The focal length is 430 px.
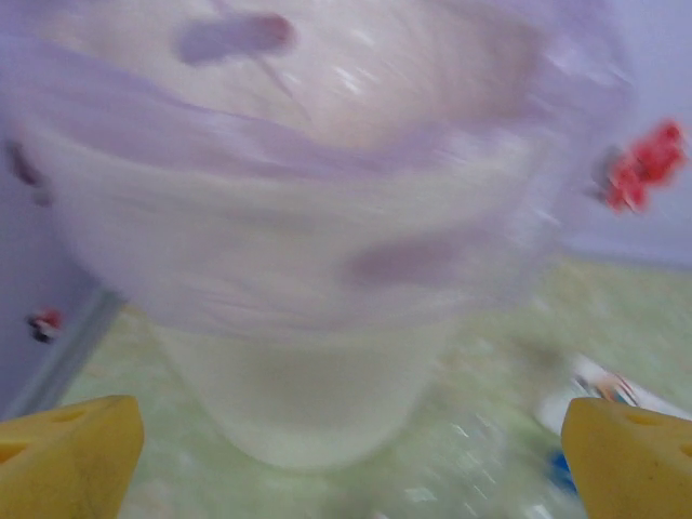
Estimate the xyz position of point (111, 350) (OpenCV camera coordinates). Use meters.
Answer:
(-0.232, 0.091, 0.417)

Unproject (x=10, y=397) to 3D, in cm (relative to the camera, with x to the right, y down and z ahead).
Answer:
(-32.5, 13.4, 40.7)

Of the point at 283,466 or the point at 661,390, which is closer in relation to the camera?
the point at 283,466

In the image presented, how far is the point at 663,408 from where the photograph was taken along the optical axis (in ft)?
1.113

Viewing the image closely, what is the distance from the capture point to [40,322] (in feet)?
1.440

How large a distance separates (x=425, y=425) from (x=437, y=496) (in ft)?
0.191

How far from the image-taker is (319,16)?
29.3 centimetres

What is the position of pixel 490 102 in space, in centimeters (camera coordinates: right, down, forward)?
(8.8, -9.6, 25.8)

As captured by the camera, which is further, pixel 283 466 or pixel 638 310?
pixel 638 310

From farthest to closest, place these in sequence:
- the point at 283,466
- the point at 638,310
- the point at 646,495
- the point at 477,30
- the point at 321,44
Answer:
1. the point at 638,310
2. the point at 283,466
3. the point at 321,44
4. the point at 477,30
5. the point at 646,495

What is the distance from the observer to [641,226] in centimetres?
53.5

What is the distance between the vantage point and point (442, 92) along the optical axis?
0.291 meters

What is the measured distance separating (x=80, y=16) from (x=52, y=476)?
0.246 meters

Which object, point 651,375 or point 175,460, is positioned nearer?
point 175,460

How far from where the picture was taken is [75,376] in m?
0.399

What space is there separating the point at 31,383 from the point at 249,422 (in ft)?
0.916

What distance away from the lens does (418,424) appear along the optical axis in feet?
1.239

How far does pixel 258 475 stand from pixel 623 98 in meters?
0.504

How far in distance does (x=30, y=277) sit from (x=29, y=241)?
1.43 inches

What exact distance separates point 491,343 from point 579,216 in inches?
8.86

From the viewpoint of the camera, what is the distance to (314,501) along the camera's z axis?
33.2cm

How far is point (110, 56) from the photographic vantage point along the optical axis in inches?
9.59

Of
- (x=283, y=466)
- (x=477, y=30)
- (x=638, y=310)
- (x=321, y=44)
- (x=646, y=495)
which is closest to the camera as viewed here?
(x=646, y=495)
